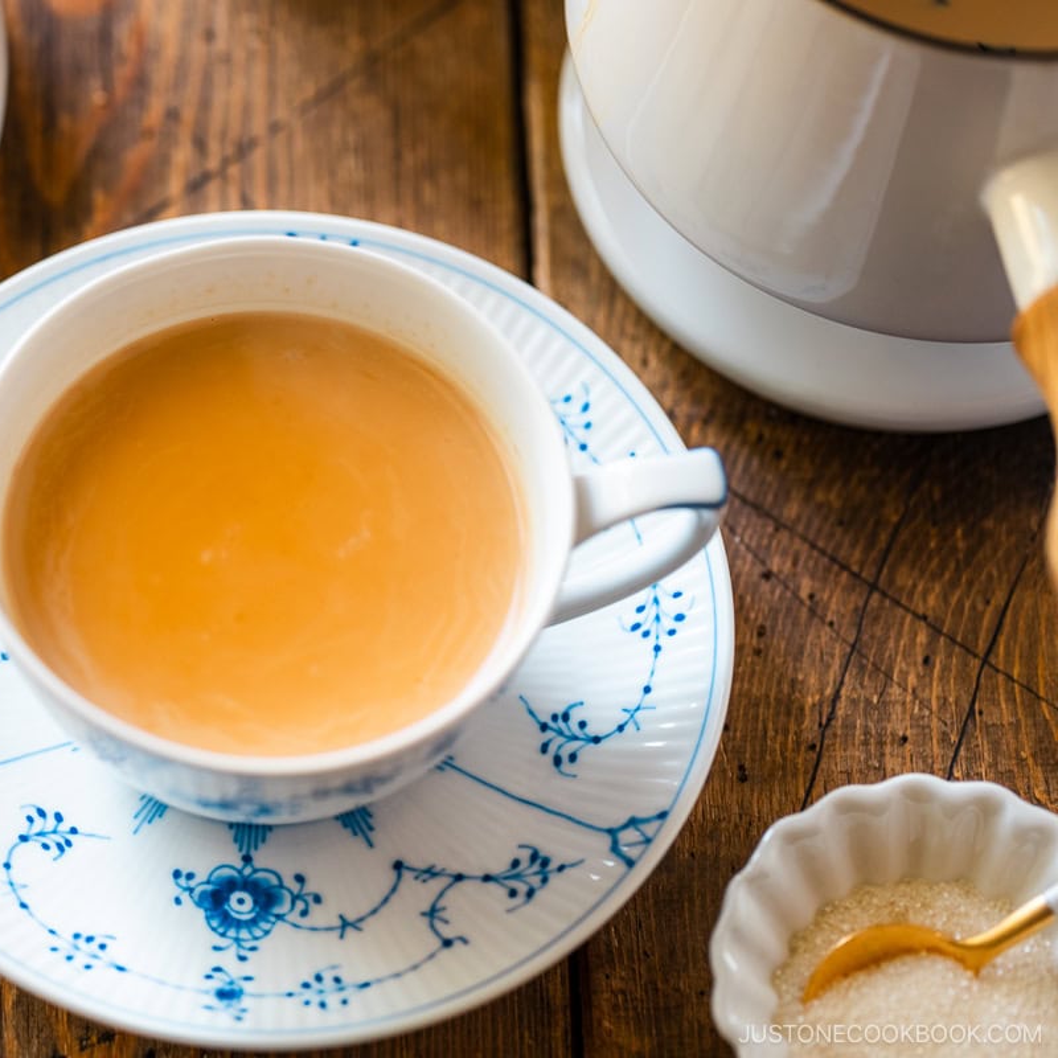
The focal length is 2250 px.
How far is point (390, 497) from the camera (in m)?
0.374
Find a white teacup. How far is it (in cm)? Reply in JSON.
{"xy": [438, 344], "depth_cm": 37.4}
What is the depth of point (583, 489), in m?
0.341
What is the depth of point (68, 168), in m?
0.460
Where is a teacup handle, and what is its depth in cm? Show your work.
Location: (635, 500)
Edges: (552, 610), (716, 452)
Apparent size = √((716 - 552)² + (610 - 452)²) = 228 px
Physical size ≈ 3.4 cm
Distance from the camera = focal length · physical size / apparent size = 2250 · 3.4 / 228 = 33.6 cm
